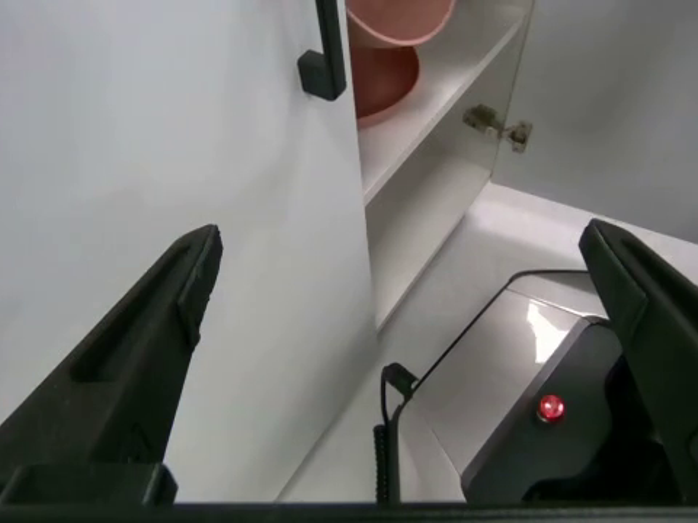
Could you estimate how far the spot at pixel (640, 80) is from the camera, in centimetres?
57.7 cm
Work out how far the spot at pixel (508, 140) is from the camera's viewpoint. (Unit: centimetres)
74.1 cm
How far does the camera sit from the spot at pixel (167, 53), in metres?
0.167 m
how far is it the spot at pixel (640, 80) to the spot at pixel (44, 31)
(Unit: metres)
0.649 m
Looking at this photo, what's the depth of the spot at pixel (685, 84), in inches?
21.9 in
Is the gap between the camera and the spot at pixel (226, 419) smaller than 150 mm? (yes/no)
No
